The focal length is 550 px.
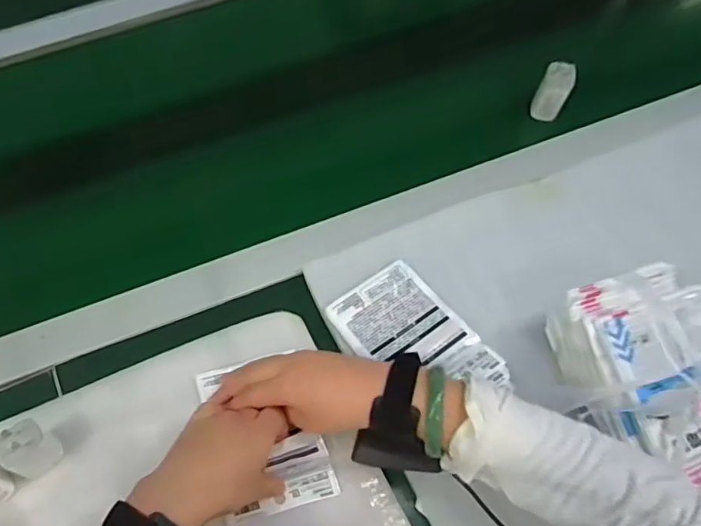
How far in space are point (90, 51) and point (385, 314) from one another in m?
0.565

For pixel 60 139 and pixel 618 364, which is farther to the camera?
pixel 60 139

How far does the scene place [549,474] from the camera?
0.370 meters

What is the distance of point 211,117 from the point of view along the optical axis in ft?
2.709

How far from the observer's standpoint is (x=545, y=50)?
943mm

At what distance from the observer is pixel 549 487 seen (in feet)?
1.218

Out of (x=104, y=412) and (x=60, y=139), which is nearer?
(x=104, y=412)

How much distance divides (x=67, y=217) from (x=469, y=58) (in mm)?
726

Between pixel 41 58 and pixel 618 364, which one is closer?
pixel 618 364

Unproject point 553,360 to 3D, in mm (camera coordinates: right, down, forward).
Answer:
(175, 92, 521)

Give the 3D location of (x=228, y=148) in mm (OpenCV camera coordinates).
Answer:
(-188, -167, 832)

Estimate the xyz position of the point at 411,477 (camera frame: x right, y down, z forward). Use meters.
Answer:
(0.049, 0.182, 0.456)

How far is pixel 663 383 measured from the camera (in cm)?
45.8

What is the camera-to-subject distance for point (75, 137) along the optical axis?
76.5 centimetres

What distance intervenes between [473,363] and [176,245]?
20.15 inches

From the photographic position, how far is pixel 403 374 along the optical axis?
0.418m

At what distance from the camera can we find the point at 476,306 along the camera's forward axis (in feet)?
1.883

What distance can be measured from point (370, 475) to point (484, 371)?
0.142 meters

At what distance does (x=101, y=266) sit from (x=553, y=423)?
2.181ft

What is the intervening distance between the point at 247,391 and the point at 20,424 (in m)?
0.189

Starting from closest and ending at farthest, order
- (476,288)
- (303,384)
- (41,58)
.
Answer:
(303,384) → (476,288) → (41,58)

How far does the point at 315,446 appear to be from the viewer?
0.455 meters

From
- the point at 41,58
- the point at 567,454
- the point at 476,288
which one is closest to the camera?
the point at 567,454
